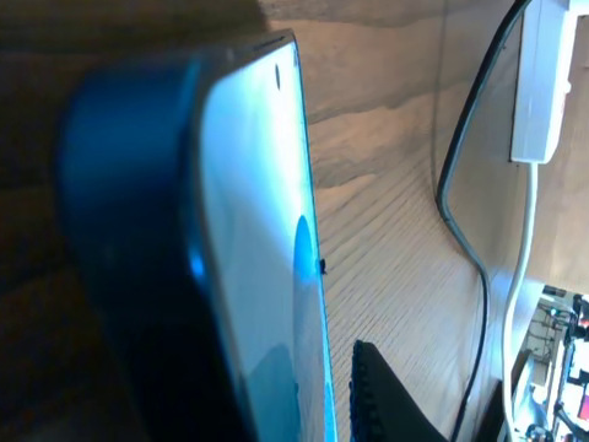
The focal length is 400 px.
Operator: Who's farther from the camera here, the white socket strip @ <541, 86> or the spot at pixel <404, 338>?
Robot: white socket strip @ <541, 86>
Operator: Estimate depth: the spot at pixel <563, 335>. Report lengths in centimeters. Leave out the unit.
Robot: 207.9
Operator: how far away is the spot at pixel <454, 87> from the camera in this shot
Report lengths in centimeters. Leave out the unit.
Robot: 18.2
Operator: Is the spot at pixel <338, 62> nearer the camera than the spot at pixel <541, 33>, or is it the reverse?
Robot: spot at pixel <338, 62>
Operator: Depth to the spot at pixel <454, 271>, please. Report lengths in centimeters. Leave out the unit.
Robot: 24.1
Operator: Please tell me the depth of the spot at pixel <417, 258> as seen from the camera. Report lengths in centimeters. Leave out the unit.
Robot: 18.7
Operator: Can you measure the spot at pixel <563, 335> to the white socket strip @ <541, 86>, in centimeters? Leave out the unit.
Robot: 235.8
